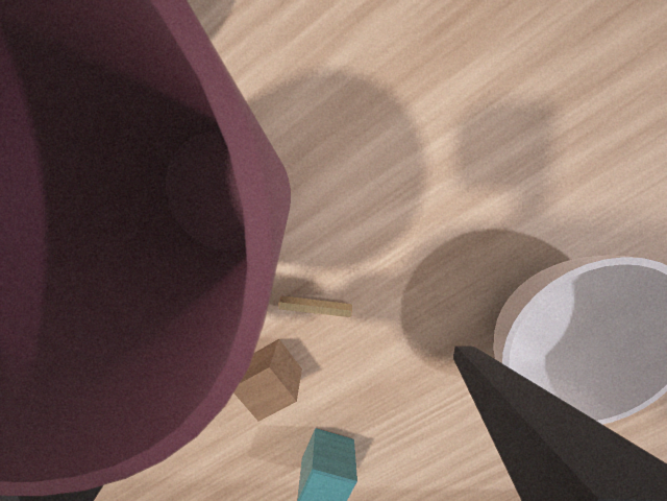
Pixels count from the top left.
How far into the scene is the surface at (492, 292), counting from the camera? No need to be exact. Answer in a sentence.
The surface at (492, 292) appears at a camera distance of 6 inches.
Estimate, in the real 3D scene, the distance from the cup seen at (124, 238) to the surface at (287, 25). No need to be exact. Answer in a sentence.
A string stretched from the cup seen at (124, 238) to the surface at (287, 25) would measure 4 inches.
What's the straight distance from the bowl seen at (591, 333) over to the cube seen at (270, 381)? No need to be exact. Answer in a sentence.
The distance separating the bowl seen at (591, 333) and the cube seen at (270, 381) is roughly 7 inches.
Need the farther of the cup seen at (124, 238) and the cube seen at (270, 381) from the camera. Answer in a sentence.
Between the cup seen at (124, 238) and the cube seen at (270, 381), the greater distance from the camera belongs to the cube.
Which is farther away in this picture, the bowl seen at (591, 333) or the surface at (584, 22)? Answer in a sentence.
Comparing the surface at (584, 22) and the bowl seen at (591, 333), the more distant object is the bowl seen at (591, 333).
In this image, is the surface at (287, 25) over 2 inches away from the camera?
yes
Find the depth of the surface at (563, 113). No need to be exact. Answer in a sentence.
The surface at (563, 113) appears at a camera distance of 5 inches.
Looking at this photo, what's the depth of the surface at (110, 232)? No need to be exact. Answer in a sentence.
From where the picture was taken, the surface at (110, 232) is about 4 inches away.
